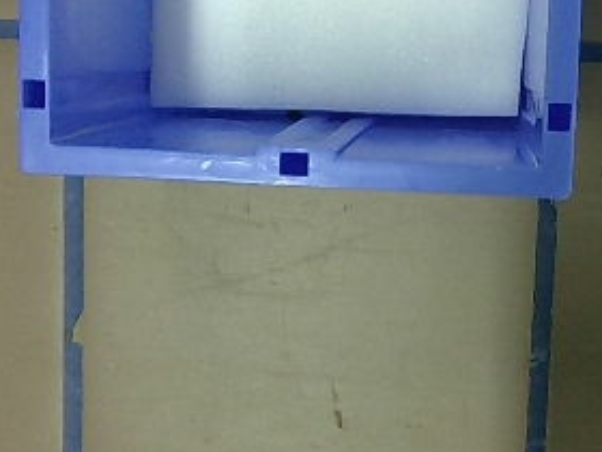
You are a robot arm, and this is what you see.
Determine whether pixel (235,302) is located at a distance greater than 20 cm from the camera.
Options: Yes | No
Yes
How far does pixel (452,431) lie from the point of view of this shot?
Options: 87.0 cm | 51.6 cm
51.6 cm
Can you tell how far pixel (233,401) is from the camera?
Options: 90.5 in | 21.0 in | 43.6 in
21.0 in
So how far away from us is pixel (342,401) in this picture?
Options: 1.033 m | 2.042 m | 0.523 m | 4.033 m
0.523 m
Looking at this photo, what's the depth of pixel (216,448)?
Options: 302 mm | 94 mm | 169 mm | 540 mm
540 mm
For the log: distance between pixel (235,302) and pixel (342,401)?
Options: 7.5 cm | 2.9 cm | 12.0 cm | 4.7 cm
7.5 cm
